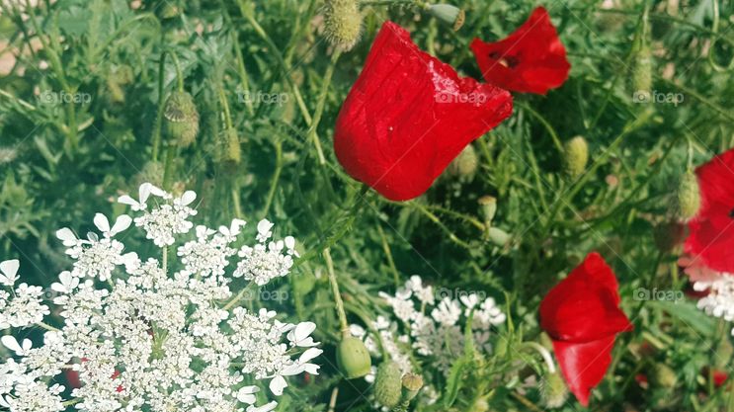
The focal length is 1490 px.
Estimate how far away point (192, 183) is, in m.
0.542
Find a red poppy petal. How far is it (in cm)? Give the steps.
Pixel: (410, 117)
Opposite edges: (343, 166), (471, 79)
Apparent size = sqrt((471 - 343)**2 + (166 - 79)**2) = 155 px
Real size ~ 4.9 cm
Distance = focal length * real size / apparent size = 1490 * 4.9 / 155 = 47.1 cm
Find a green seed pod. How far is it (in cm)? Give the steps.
Pixel: (181, 119)
Opposite edges: (178, 91), (185, 147)
Apparent size = sqrt((185 - 178)**2 + (147 - 91)**2) = 56 px
Real size ~ 1.9 cm
Distance = focal length * real size / apparent size = 1490 * 1.9 / 56 = 50.6 cm
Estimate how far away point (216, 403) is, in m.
0.432
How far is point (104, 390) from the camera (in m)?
0.432
